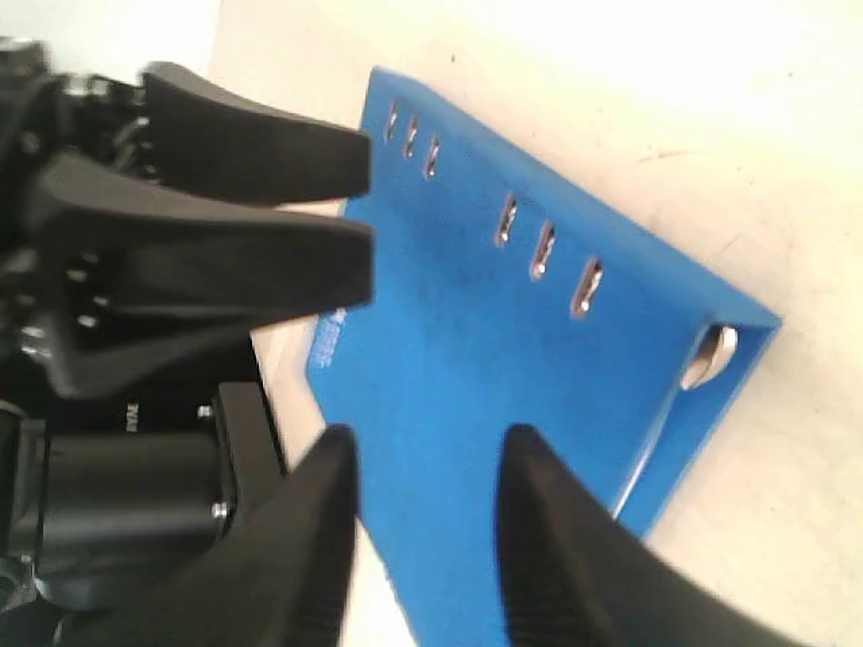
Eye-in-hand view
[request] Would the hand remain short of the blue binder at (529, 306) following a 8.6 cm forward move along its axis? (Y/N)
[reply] N.
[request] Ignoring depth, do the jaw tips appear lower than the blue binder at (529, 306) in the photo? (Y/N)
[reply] Y.
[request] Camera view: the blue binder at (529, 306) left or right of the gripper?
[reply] Right.
